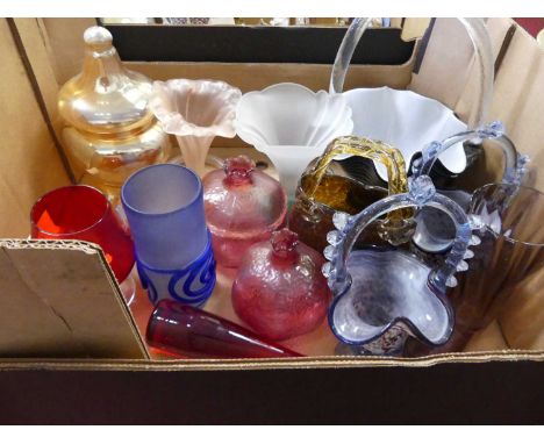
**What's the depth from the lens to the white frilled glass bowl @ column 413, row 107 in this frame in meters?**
0.978 m

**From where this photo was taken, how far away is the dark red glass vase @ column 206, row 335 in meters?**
0.786 m

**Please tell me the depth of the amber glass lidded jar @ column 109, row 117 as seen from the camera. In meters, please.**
0.921 m

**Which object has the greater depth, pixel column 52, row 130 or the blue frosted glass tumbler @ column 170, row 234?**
Pixel column 52, row 130

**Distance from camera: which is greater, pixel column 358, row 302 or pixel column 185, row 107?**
Pixel column 185, row 107

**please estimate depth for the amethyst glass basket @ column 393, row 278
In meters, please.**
0.842 m

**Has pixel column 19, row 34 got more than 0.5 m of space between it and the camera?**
Yes

